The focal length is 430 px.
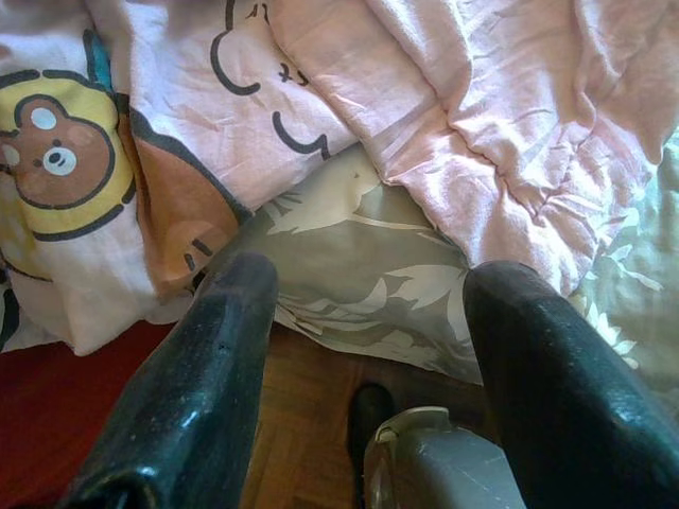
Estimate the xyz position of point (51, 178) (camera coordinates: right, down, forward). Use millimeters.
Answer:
(-140, -36, 206)

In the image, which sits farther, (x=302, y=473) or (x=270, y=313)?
(x=302, y=473)

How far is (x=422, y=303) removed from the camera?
0.287 m

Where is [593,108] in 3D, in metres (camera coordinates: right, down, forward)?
(0.153, -0.087, 0.255)

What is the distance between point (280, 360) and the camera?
674 millimetres

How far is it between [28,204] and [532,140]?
0.274m

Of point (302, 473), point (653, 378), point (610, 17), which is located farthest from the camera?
point (302, 473)

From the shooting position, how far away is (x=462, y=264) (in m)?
0.266

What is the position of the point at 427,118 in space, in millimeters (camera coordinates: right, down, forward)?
(51, -79, 250)

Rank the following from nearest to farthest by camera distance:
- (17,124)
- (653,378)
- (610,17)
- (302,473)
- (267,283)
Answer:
(267,283) → (17,124) → (610,17) → (653,378) → (302,473)

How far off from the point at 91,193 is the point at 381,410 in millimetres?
531

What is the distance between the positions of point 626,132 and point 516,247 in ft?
0.327

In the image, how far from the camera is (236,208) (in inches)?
9.25

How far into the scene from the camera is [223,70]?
0.766ft

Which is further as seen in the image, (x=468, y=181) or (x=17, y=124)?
(x=468, y=181)

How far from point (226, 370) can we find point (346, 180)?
0.690 feet

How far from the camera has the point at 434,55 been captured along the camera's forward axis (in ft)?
0.780

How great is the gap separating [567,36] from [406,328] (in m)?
0.218

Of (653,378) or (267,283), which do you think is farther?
(653,378)

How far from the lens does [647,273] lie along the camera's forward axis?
273 mm

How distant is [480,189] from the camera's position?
0.818ft

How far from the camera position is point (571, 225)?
0.808 ft

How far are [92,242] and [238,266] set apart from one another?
16.7cm
